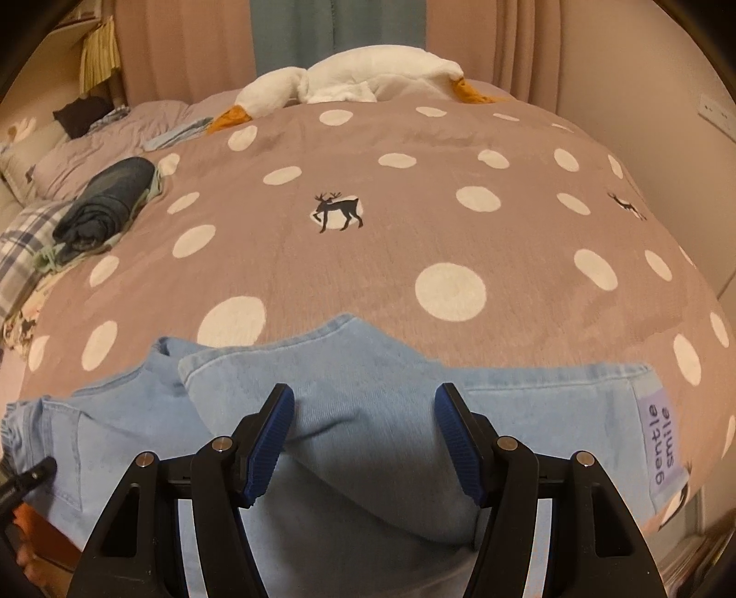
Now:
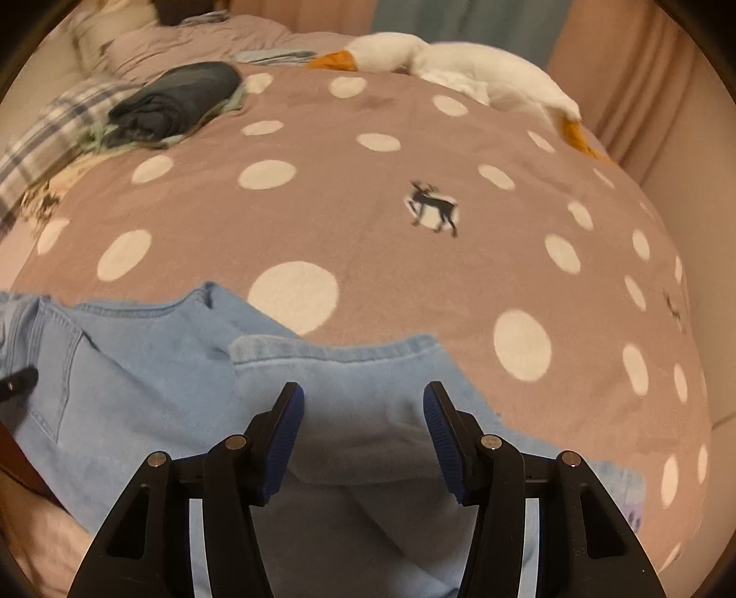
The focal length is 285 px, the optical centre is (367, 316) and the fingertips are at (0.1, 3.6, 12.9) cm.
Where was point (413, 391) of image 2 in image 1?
[337, 360]
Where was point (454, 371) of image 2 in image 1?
[373, 332]
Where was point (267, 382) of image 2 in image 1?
[207, 383]
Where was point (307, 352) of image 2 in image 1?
[233, 350]
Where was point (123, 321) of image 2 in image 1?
[110, 391]
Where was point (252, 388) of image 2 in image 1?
[199, 393]
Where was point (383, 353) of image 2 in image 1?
[306, 337]
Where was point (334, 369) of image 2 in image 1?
[260, 356]
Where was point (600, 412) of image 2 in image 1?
[564, 320]
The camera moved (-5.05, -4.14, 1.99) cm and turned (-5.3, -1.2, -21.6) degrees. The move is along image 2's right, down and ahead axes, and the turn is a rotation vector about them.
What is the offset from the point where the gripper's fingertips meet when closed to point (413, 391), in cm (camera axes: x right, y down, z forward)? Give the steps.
Same point in image 1: (337, 360)
Lens distortion: small
Corrected for the turn = (337, 360) rotated by (5.3, 1.2, 21.6) degrees = (334, 321)
Shift in x = 334 - 413 = -79 px
Pixels from centre = 334 - 367 = -33 px
Depth = (focal length × move right - pixels from centre × move ahead) / shift = (285 × (-5.05) - (-33) × 1.99) / (-79) = (-1439.25 - (-65.67)) / (-79) = -1373.58 / (-79) = 17.4 cm
Right of the camera ≈ 2.9 cm
Down from the camera ≈ 4.7 cm
Offset = (right, down, depth) - fingertips = (2.9, 4.7, 17.4) - (0.1, 3.6, 12.9) = (2.8, 1.1, 4.5) cm
Between the fingers? no
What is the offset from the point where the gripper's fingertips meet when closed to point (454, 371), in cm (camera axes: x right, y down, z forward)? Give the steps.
Same point in image 1: (373, 332)
Lens distortion: small
Corrected for the turn = (373, 332) rotated by (5.3, 1.2, 21.6) degrees = (377, 308)
Shift in x = 377 - 454 = -77 px
Pixels from centre = 377 - 367 = 10 px
Depth = (focal length × move right - pixels from centre × move ahead) / shift = (285 × (-5.05) - 10 × 1.99) / (-77) = (-1439.25 - 19.9) / (-77) = -1459.15 / (-77) = 19.0 cm
Right of the camera ≈ 6.1 cm
Down from the camera ≈ 3.9 cm
Offset = (right, down, depth) - fingertips = (6.1, 3.9, 19.0) - (0.1, 3.6, 12.9) = (6.0, 0.3, 6.1) cm
Between the fingers? no
